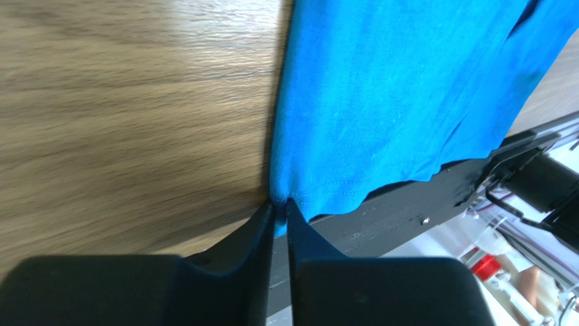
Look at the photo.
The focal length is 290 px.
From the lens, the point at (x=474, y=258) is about 44.3in away.
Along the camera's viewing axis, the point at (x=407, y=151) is 7.2in out.
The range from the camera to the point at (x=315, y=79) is 4.2in.
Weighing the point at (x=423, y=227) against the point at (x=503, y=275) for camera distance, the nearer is the point at (x=423, y=227).
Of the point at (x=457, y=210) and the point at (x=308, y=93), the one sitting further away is the point at (x=457, y=210).
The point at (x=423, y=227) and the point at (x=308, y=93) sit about 12.1in from each other.
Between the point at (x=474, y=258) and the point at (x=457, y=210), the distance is 36.1in.
